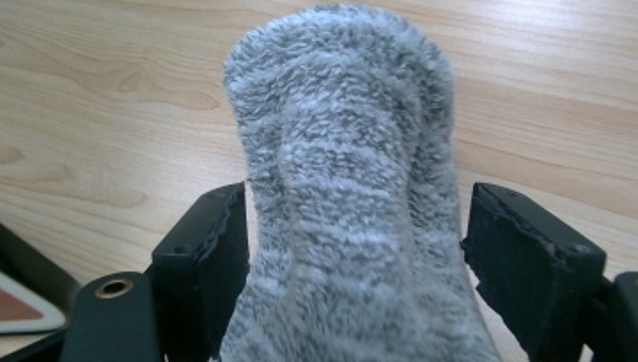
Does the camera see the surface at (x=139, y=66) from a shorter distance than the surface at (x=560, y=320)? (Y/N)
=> N
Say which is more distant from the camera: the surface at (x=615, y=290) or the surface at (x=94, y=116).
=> surface at (x=94, y=116)
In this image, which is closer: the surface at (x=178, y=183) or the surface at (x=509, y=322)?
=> surface at (x=509, y=322)
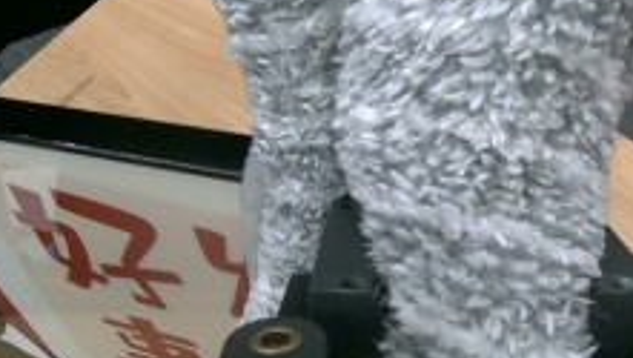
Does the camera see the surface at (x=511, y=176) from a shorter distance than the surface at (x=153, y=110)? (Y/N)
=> Y
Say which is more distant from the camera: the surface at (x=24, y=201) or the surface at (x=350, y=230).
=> surface at (x=24, y=201)
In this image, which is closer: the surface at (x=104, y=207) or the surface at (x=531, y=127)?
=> surface at (x=531, y=127)
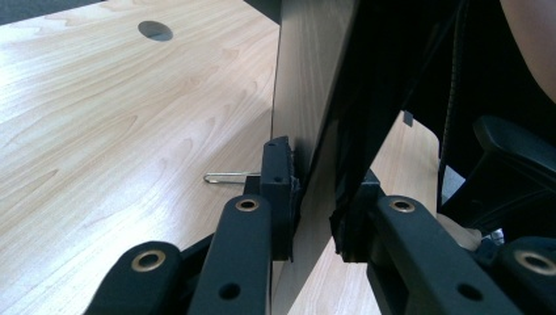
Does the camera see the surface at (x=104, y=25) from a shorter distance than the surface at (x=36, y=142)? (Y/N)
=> N
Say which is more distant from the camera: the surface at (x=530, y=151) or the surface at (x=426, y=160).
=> surface at (x=426, y=160)
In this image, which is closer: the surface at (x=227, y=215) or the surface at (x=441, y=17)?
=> surface at (x=441, y=17)
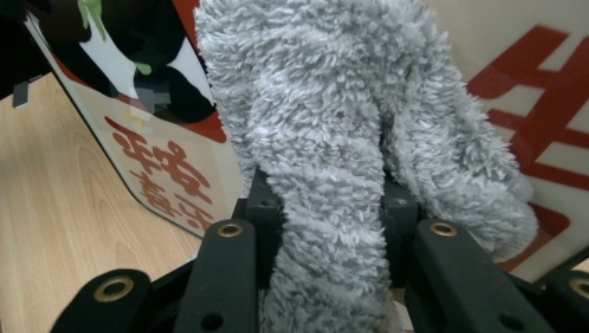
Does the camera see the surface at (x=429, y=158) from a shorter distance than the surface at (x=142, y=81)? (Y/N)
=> Y
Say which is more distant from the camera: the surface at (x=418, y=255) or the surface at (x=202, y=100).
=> surface at (x=202, y=100)
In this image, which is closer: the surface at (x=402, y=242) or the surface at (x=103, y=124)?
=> surface at (x=402, y=242)
